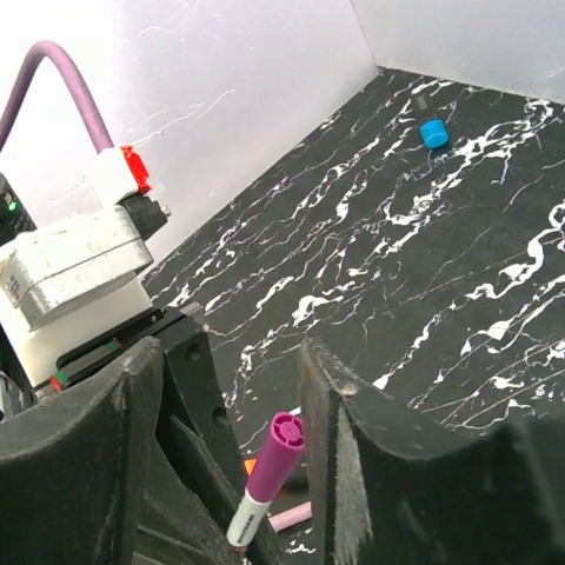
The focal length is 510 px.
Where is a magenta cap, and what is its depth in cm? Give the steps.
Location: (284, 447)
Opposite edges: (260, 452), (296, 466)
Size in pixels = √((296 − 260)² + (466 − 452)²) = 39 px
Physical size ≈ 1.1 cm
Distance from the camera = focal length × physical size ÷ size in pixels = 510 × 1.1 ÷ 39 = 14.4 cm
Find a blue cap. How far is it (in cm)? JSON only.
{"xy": [432, 130], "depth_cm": 58.6}
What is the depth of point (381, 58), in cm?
75.9
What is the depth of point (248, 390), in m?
0.503
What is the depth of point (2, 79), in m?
0.575
